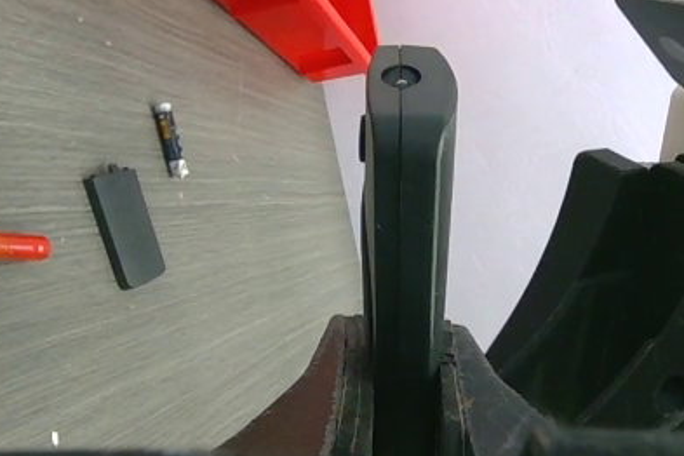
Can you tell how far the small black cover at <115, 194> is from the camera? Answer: 328 mm
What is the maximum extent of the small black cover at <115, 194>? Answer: 57 mm
